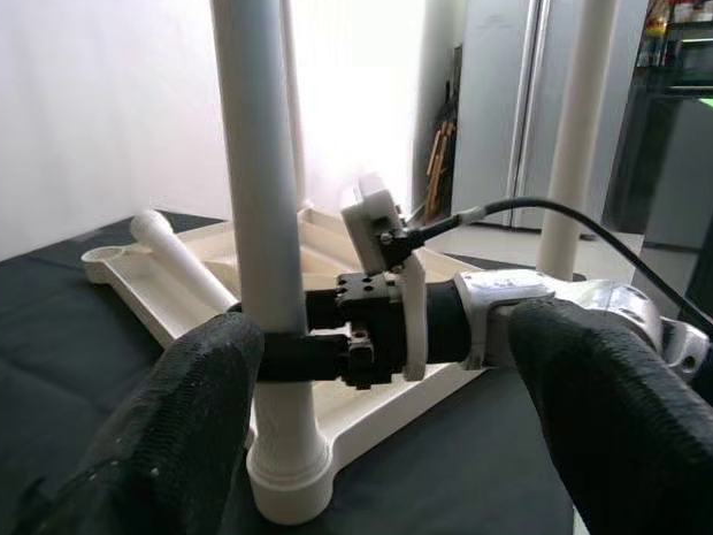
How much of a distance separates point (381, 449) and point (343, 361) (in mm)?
119

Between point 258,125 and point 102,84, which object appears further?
point 102,84

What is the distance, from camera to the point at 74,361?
17.08 inches

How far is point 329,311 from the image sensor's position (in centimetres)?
28.2

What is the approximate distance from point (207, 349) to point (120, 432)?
2.0cm

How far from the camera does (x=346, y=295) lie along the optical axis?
0.874ft

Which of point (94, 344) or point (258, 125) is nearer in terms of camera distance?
point (258, 125)

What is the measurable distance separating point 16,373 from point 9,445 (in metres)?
0.098

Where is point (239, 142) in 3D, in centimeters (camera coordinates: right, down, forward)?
(-5.8, -6.3, 23.6)

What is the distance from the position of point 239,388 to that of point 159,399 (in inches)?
0.73

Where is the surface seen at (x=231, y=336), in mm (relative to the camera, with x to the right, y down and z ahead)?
(-23, 13, 86)

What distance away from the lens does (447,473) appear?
32.4cm

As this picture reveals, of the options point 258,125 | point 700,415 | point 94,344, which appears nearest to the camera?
point 700,415

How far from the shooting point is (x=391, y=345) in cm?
25.4

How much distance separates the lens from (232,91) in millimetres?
229

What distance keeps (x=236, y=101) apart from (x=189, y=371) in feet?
0.619

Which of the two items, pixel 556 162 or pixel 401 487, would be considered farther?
pixel 556 162

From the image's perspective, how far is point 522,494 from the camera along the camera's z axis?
1.019 feet

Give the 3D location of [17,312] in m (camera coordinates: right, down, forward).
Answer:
(-0.376, 0.050, 0.519)

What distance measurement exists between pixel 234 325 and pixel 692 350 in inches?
10.72

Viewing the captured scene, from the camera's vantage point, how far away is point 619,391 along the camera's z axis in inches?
2.65

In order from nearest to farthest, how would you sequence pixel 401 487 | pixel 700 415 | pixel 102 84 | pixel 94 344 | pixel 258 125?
pixel 700 415 → pixel 258 125 → pixel 401 487 → pixel 94 344 → pixel 102 84

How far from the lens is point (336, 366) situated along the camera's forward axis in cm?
25.7
